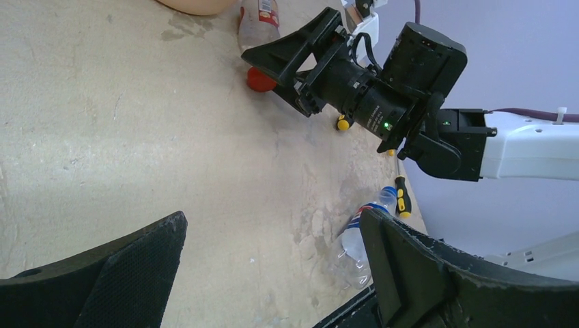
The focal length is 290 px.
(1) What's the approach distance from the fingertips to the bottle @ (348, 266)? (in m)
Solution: 0.067
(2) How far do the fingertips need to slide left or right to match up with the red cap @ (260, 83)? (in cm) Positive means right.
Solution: -3.7
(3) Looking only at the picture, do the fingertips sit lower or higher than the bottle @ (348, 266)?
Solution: higher
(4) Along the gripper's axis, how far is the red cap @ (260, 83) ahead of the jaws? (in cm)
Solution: 27.2
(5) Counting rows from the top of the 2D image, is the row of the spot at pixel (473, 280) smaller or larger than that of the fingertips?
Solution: larger
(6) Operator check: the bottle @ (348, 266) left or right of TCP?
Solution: right
